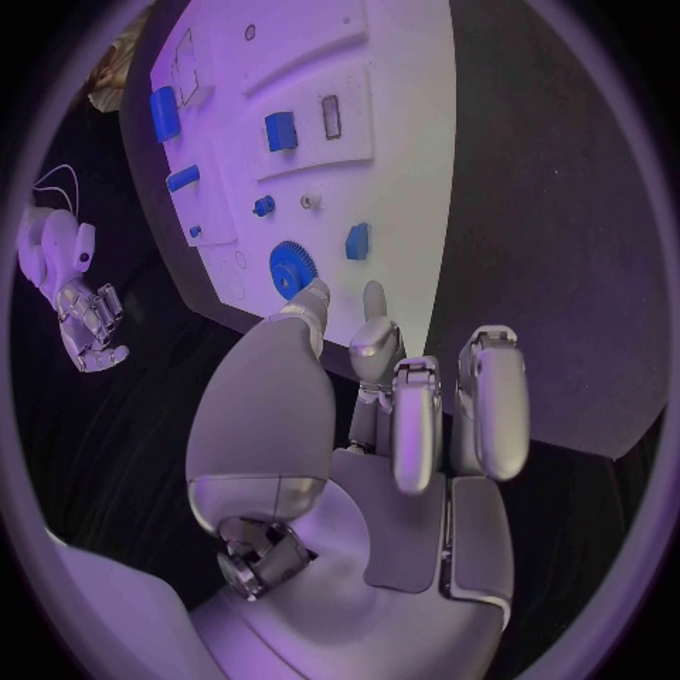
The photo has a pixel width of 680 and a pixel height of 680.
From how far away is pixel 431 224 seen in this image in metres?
0.122

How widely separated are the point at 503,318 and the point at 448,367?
79mm

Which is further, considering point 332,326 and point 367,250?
point 332,326

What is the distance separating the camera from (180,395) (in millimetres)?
723

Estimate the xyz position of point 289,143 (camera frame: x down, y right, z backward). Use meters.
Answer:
(-0.116, -0.039, -0.111)

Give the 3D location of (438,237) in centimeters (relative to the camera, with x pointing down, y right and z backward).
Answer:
(-6.1, 7.0, -12.5)

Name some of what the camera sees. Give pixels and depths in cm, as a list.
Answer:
- gear [291,267]: 18.8 cm

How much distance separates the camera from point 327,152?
0.371 feet

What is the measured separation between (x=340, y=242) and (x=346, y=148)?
0.226 feet

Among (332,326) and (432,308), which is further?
(332,326)

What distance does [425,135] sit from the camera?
0.087 metres

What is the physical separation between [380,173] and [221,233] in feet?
0.684

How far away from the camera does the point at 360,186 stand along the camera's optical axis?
127mm

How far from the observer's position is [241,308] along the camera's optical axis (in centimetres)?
33.6

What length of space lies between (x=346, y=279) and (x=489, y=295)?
0.132 metres

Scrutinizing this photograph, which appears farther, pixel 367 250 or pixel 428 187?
pixel 367 250

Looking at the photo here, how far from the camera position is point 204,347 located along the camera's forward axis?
889 millimetres

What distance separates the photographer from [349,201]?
13.9 centimetres
